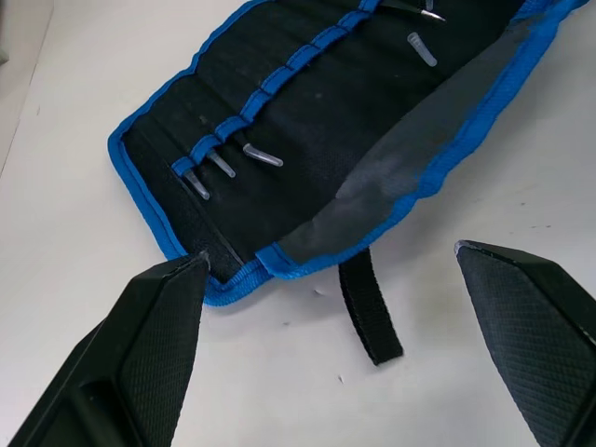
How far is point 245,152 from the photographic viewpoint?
17.6 centimetres

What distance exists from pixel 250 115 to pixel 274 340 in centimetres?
11.1

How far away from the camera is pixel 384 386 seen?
0.12 meters

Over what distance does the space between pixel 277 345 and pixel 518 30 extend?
0.522ft

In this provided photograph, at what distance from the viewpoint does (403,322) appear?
0.12m

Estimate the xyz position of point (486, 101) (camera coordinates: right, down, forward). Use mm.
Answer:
(66, -42, 128)

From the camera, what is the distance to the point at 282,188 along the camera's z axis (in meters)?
0.16

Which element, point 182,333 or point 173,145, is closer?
point 182,333

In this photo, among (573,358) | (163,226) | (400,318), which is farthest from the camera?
(163,226)

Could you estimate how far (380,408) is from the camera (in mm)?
113

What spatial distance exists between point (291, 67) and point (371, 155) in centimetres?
8.8

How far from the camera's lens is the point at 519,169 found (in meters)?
0.13

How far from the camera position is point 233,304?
0.469 feet

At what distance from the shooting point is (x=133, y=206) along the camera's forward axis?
17.8cm

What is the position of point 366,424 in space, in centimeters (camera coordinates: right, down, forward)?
(2.1, 6.2, 11.2)

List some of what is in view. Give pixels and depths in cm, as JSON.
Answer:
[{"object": "strap", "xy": [372, 310], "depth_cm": 12.5}]

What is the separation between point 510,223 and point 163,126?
0.563 ft

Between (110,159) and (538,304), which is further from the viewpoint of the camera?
(110,159)
